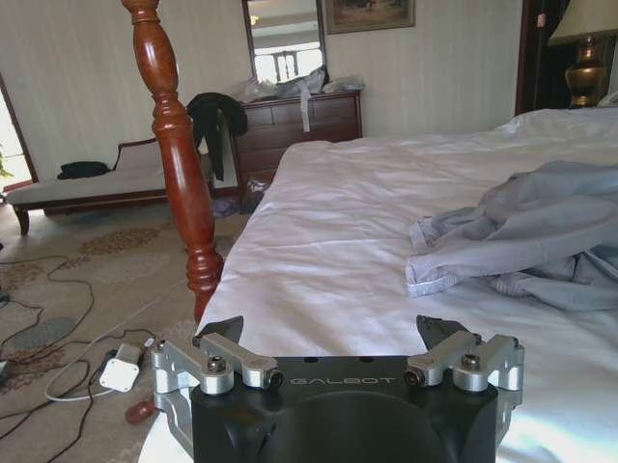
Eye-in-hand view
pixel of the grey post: no grey post visible
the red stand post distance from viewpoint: 85 centimetres
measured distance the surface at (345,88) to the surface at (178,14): 171 centimetres
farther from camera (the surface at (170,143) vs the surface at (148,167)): the surface at (148,167)
